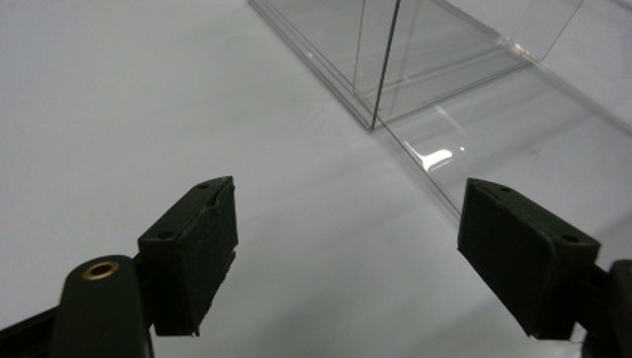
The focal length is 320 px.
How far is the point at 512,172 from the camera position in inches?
7.01

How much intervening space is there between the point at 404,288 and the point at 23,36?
1.031 feet

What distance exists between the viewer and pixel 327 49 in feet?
0.789

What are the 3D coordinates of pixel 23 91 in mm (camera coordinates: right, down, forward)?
(-185, -55, 202)

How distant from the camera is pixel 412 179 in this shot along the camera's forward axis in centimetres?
17.2

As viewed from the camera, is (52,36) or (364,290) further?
(52,36)

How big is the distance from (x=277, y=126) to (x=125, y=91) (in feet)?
0.339

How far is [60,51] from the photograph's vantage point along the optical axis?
230mm

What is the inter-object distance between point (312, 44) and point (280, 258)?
0.561 ft

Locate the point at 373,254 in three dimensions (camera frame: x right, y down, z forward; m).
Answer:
(0.026, 0.034, 0.146)

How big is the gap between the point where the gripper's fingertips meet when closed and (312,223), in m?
0.044

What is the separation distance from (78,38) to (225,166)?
177mm

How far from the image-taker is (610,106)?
8.50 inches

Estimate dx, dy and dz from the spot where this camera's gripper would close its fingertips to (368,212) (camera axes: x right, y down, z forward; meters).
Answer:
(0.016, 0.009, 0.045)

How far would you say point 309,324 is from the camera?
0.416 ft

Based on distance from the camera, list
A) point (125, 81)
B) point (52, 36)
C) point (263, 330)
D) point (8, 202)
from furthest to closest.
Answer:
point (52, 36), point (125, 81), point (8, 202), point (263, 330)

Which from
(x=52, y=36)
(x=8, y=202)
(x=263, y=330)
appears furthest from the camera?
(x=52, y=36)

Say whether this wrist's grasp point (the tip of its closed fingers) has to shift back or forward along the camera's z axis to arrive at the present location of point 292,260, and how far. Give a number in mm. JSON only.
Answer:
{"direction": "forward", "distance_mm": 29}

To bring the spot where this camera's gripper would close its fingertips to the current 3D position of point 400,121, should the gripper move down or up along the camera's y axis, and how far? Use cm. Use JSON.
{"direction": "up", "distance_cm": 4.3}

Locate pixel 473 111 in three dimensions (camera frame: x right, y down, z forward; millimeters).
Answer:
(101, -44, 207)

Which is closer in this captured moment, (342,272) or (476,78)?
(342,272)

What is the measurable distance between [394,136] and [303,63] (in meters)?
0.090

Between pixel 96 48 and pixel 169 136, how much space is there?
11.6cm

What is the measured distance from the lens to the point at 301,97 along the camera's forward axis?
0.682 ft

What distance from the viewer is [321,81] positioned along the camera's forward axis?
0.716 ft

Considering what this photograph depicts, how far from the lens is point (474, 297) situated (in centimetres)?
13.6

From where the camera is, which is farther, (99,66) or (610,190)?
(99,66)
